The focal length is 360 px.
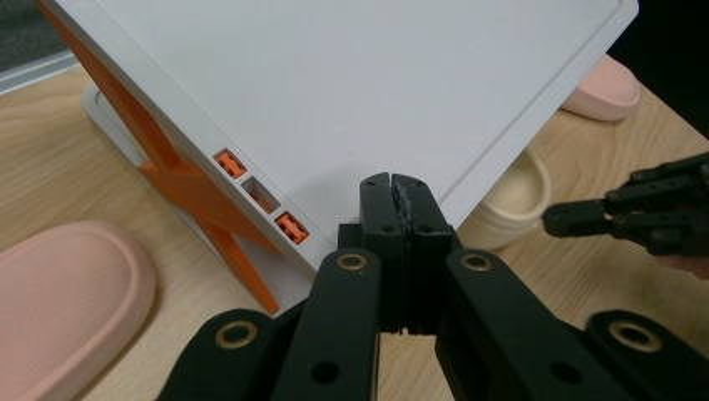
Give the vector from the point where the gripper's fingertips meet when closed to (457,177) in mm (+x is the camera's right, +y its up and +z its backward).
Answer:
(24, 14, -8)

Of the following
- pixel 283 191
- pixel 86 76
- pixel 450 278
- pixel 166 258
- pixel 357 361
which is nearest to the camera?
pixel 357 361

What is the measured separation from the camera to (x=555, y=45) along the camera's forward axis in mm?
162

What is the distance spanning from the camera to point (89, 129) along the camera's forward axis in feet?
0.915

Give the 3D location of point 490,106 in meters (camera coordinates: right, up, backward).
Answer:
(0.054, 0.036, -0.140)

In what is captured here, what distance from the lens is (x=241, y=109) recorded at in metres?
0.117

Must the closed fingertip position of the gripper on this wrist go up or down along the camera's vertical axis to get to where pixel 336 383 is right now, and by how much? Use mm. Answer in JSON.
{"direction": "down", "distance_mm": 17}

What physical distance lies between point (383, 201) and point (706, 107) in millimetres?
723

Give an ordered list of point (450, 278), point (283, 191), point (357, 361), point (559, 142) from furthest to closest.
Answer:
1. point (559, 142)
2. point (283, 191)
3. point (450, 278)
4. point (357, 361)

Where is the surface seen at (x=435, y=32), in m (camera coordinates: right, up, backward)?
(0.034, 0.069, -0.150)

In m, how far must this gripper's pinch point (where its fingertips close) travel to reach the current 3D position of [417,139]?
0.035

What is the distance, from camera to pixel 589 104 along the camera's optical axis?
0.407 m

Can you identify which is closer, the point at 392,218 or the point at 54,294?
the point at 392,218

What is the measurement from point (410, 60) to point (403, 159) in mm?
44

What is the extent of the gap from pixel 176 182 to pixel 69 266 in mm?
98

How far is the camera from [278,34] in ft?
0.431

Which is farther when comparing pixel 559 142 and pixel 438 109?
pixel 559 142

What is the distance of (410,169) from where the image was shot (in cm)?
12.3

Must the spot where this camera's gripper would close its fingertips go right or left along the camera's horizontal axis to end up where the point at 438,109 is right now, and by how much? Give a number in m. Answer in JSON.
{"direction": "right", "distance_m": 0.021}

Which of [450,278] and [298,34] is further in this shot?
[298,34]

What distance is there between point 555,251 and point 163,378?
0.329 m

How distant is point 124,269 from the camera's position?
0.216m

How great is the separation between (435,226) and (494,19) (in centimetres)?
12.6

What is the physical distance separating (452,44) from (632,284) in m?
0.322

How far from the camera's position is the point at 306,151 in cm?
11.8

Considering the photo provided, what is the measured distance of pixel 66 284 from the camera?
20.5 cm

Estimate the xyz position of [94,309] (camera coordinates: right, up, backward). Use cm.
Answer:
(-14.7, -6.3, -20.4)
